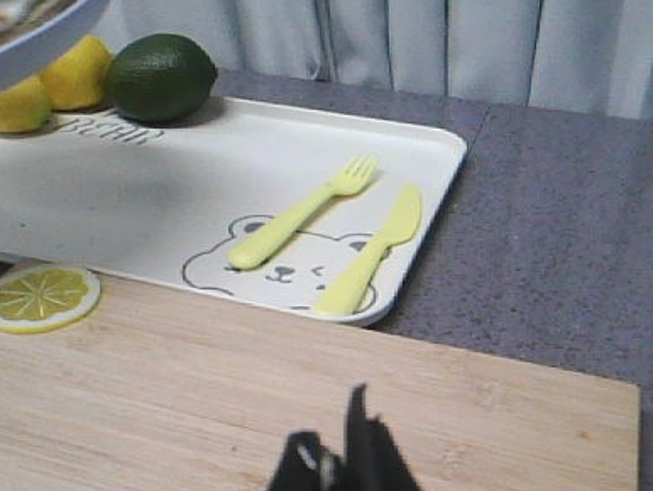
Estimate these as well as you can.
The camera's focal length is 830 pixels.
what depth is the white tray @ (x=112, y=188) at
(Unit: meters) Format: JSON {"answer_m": 0.565}
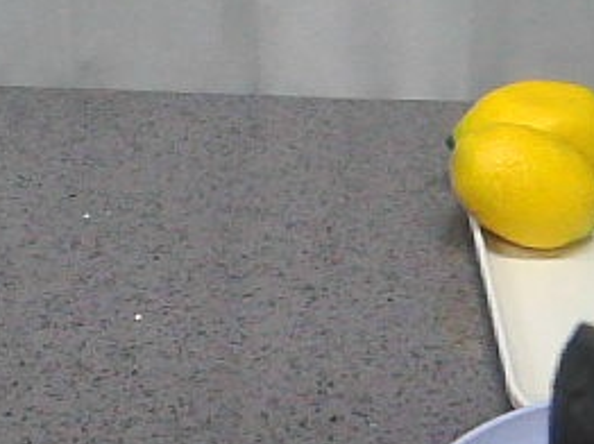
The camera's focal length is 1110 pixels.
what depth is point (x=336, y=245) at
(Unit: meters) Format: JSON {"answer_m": 0.556}
